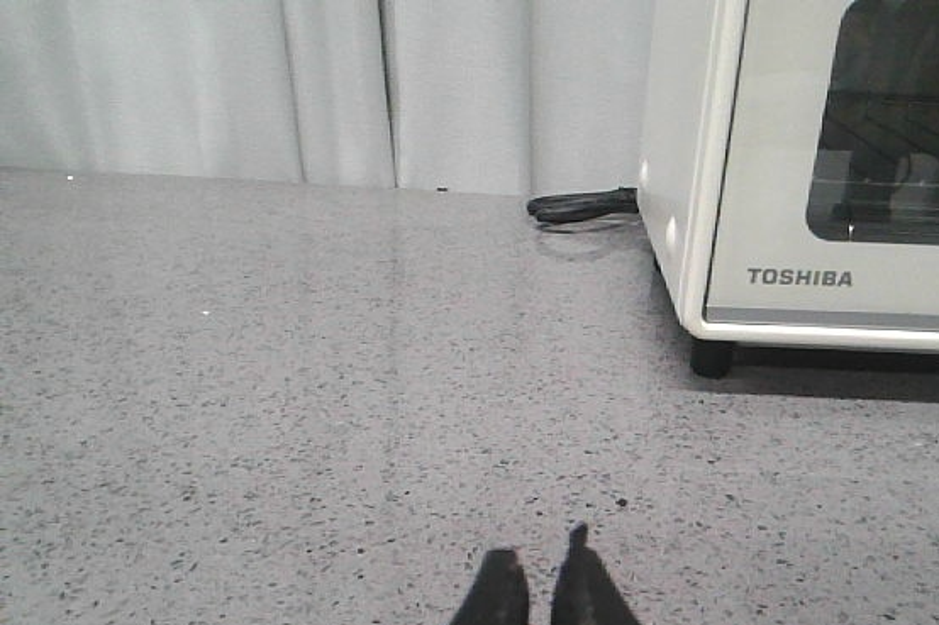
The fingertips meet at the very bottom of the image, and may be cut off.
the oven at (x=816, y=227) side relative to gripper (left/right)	Right
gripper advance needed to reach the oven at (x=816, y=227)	21.7 cm
